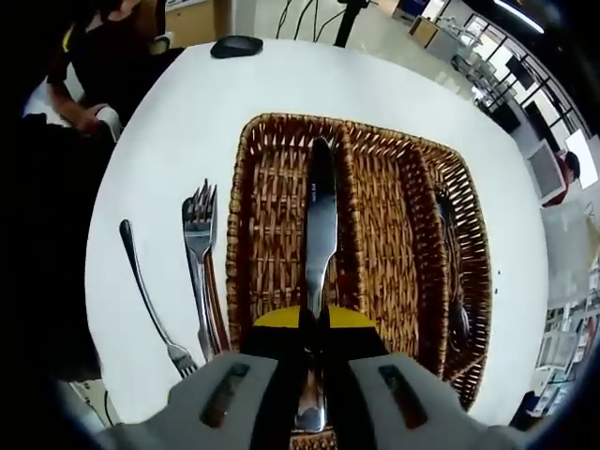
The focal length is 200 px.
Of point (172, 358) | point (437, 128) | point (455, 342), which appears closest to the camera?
point (172, 358)

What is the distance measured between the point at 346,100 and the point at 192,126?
0.696ft

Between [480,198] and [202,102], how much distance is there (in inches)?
18.12

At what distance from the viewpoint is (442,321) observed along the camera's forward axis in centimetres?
13.1

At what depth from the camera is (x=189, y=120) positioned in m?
0.192

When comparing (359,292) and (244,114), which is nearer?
(359,292)

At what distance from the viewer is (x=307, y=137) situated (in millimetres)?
178

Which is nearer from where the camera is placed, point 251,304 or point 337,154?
point 251,304

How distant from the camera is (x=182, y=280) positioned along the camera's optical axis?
143 millimetres

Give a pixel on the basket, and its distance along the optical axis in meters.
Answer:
(473, 281), 0.167 meters

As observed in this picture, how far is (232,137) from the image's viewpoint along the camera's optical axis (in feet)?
0.640

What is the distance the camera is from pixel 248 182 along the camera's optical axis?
159 millimetres

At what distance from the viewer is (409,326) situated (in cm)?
15.9

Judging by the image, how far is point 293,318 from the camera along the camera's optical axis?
94mm

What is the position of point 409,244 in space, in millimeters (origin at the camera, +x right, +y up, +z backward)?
(102, -27, -185)

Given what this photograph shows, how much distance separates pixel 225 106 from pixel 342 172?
0.178 metres

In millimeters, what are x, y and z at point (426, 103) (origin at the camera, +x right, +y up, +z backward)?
(231, 230, -297)

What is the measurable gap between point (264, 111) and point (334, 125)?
0.107m

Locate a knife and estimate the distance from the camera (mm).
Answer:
(319, 230), 128 mm
